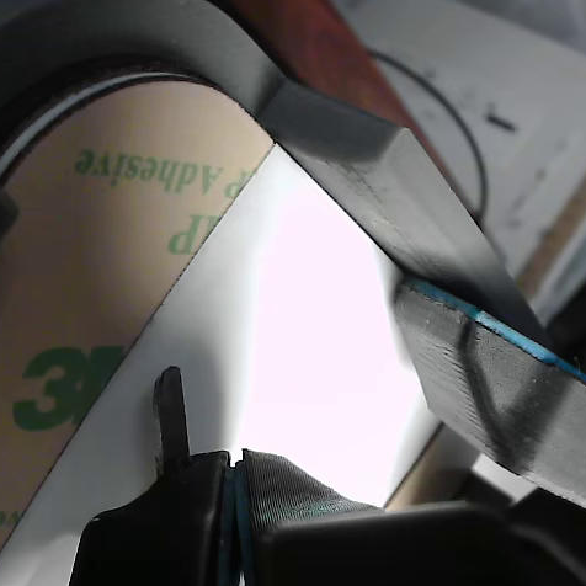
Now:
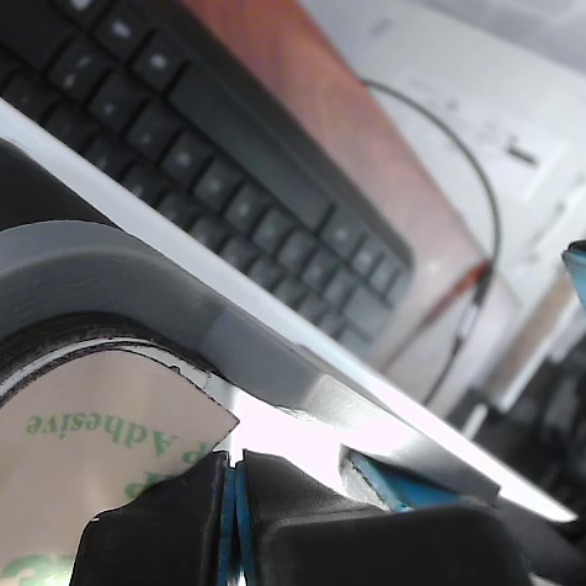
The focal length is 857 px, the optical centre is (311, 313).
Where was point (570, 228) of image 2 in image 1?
[552, 194]
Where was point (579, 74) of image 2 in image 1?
[557, 42]
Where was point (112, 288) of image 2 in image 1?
[175, 33]
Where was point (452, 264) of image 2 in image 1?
hidden
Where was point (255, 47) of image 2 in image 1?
out of view
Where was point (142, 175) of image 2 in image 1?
hidden
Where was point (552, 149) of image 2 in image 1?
[529, 116]
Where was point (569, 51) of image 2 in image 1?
[547, 19]
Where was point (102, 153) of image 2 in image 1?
hidden
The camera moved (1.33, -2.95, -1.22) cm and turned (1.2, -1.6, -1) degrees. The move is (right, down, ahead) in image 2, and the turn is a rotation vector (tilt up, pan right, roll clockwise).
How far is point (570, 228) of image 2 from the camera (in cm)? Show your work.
Same point in image 1: (552, 194)
Lens distortion: too large to triangulate
Depth ≈ 194.6 cm
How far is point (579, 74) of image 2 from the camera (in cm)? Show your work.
Same point in image 1: (557, 42)
Lens distortion: too large to triangulate
Depth ≈ 205.5 cm
